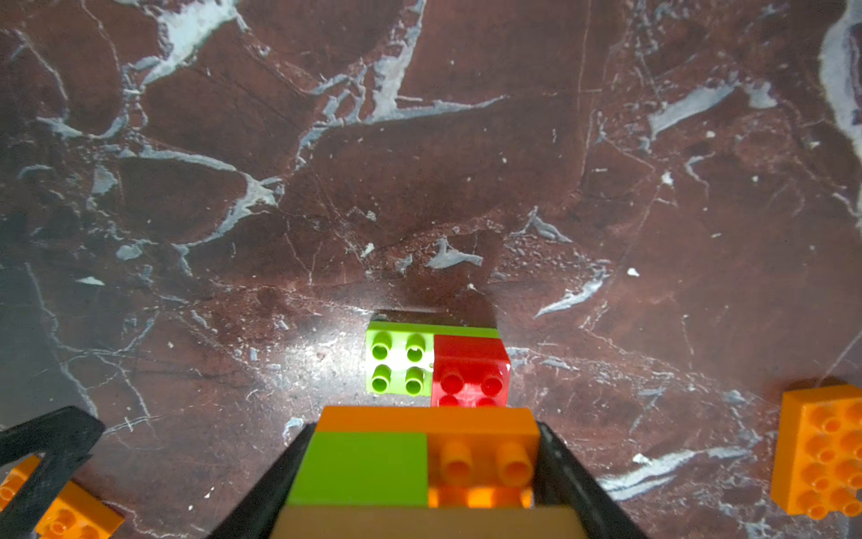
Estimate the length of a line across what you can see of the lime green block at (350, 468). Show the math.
Actual span ≈ 3.1 cm
Opposite edges: (299, 468), (427, 470)
Span in the image = √((427 − 299)² + (470 − 468)²) = 128 px
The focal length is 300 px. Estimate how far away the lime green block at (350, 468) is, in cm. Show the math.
Distance from the camera = focal length × actual span ÷ span in the image = 300 × 3.1 ÷ 128 = 7.3 cm
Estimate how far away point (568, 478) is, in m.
0.070
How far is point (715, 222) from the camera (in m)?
0.135
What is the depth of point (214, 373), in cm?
16.3
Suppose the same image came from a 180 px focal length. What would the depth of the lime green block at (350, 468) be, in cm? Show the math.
Distance from the camera = focal length × actual span ÷ span in the image = 180 × 3.1 ÷ 128 = 4.4 cm
